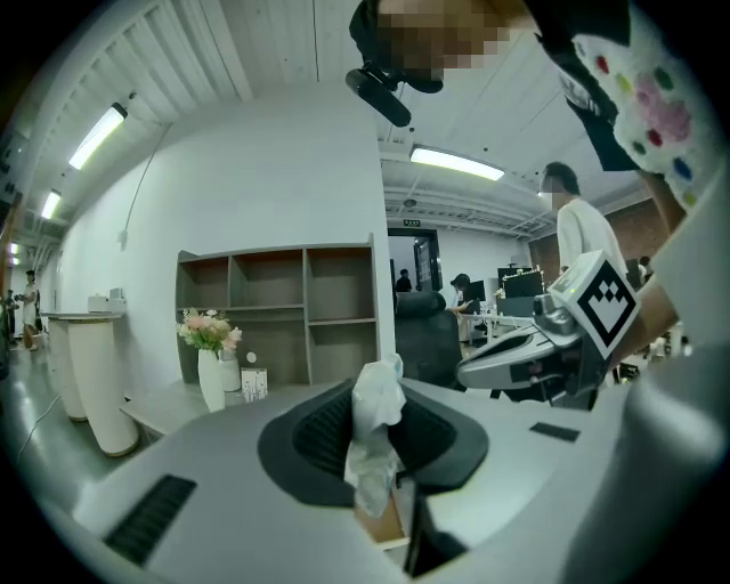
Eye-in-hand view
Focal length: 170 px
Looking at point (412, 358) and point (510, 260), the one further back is point (510, 260).
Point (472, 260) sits three hundred thirty-eight centimetres from the camera.
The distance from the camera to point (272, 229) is seventy-one centimetres.
